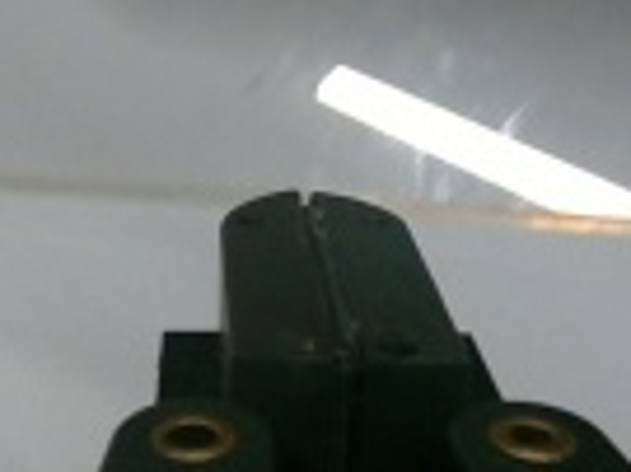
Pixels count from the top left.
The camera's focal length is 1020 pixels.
Question: Between the surface at (329, 450) and the surface at (544, 72), how much farther out is the latter?
Answer: 0.127 m.

Question: When you look at this photo, can you tell me which of the two, the surface at (240, 390) or the surface at (465, 292), is positioned farther away from the camera that took it?
Answer: The surface at (465, 292).

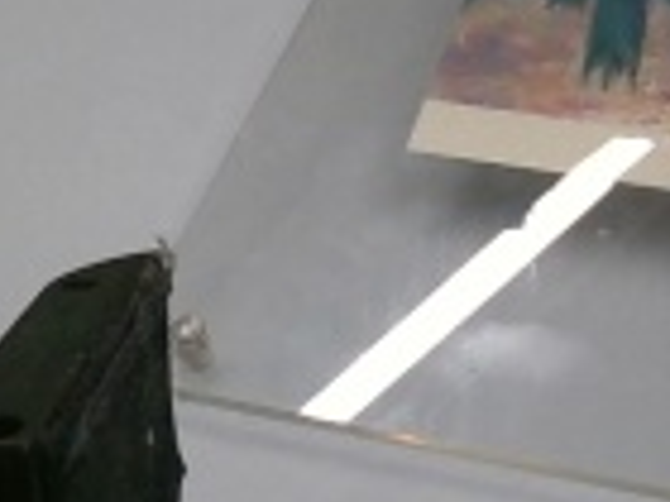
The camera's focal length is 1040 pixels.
Question: Between the surface at (667, 294) and the surface at (83, 78), how much farther out is the latter?
Answer: 0.107 m.

Question: When you look at this photo, can you tell me which of the two, the surface at (299, 160) or the surface at (236, 403), is positioned farther away from the camera that took it?
Answer: The surface at (299, 160).

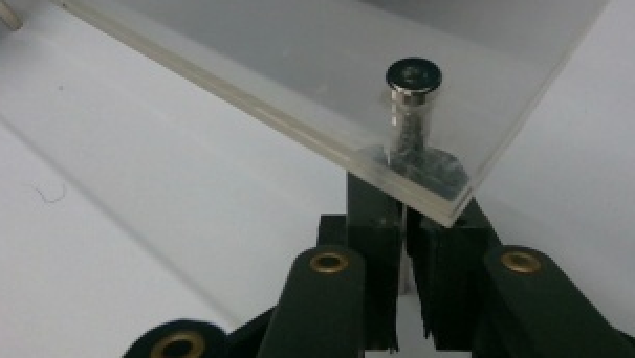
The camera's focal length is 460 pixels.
Question: When you look at this photo, can you tell me which of the two, the surface at (432, 260) or the surface at (168, 166), is positioned farther away from the camera that took it?
Answer: The surface at (168, 166).

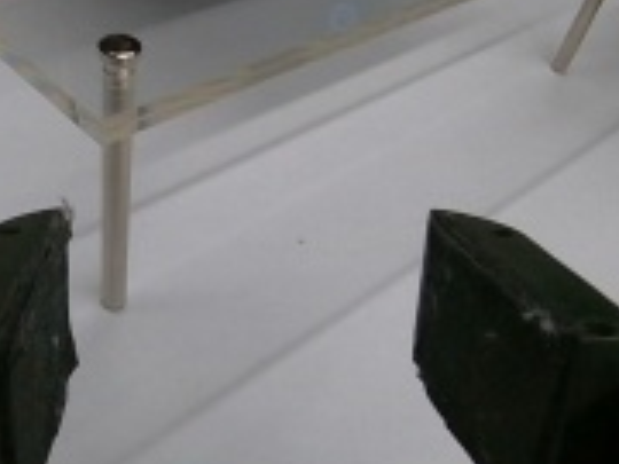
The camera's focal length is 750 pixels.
Question: When you look at this photo, can you tell me which of the two, the surface at (197, 434) or the surface at (338, 317), is positioned farther away from the camera that took it?
Answer: The surface at (338, 317).

